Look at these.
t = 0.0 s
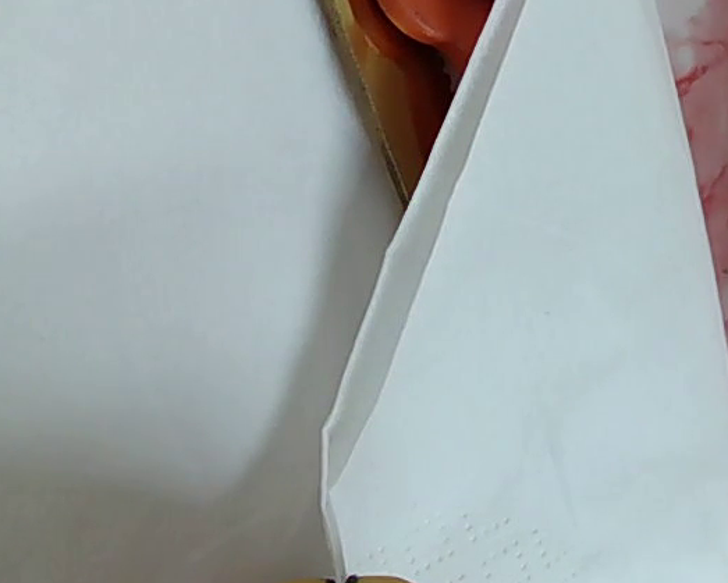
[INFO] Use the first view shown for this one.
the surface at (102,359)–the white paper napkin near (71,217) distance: 1.4 cm.
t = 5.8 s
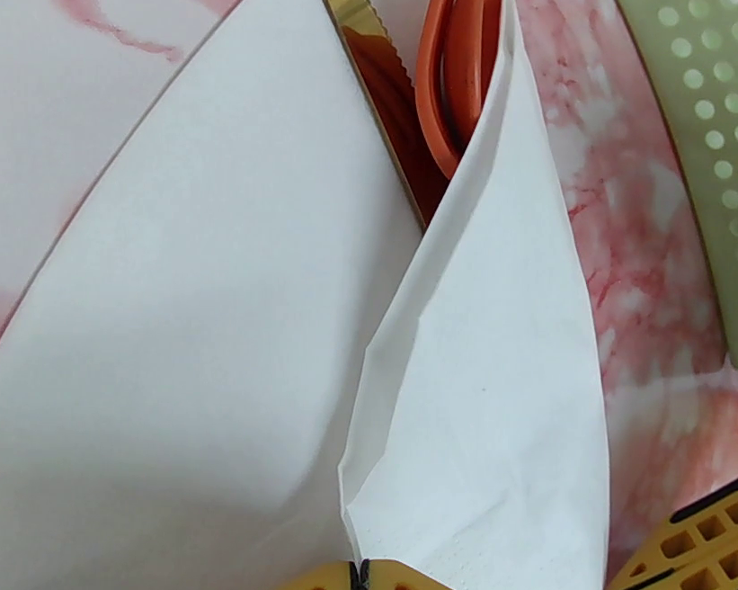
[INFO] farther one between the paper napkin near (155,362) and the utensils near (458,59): The utensils.
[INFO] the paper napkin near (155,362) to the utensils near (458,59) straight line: 7.7 cm.
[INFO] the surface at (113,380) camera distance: 7.6 cm.
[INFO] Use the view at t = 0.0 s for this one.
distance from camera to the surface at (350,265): 10.9 cm.
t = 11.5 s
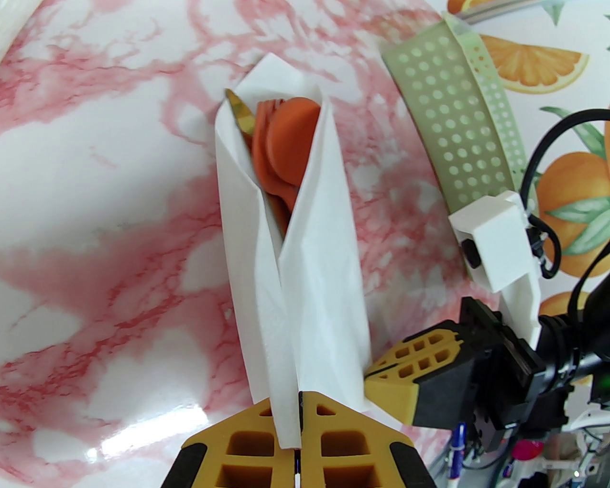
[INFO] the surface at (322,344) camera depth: 13.7 cm.
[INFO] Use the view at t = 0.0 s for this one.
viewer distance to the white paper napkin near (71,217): 8.6 cm.
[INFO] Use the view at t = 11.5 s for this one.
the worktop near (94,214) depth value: 10.5 cm.
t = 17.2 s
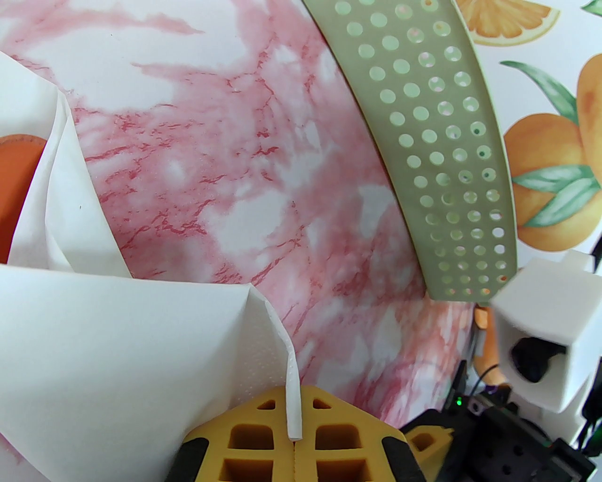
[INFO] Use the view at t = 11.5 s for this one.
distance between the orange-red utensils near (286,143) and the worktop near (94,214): 9.0 cm.
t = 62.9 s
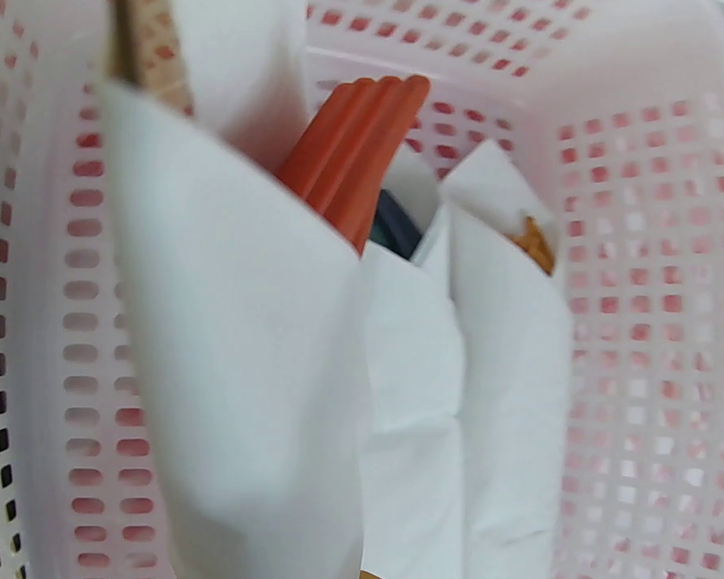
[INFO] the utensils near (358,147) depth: 7.1 cm.
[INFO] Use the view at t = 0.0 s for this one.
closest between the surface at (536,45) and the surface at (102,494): The surface at (102,494).
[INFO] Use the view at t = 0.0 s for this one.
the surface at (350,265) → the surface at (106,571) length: 4.5 cm.
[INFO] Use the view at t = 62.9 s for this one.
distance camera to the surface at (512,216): 20.7 cm.
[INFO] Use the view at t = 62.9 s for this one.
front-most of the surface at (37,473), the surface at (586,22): The surface at (37,473).
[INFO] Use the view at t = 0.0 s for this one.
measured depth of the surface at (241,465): 9.8 cm.
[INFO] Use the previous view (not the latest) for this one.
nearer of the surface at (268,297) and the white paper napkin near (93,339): The white paper napkin near (93,339).
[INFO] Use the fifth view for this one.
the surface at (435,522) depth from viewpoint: 16.6 cm.
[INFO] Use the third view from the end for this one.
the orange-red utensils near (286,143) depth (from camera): 14.3 cm.
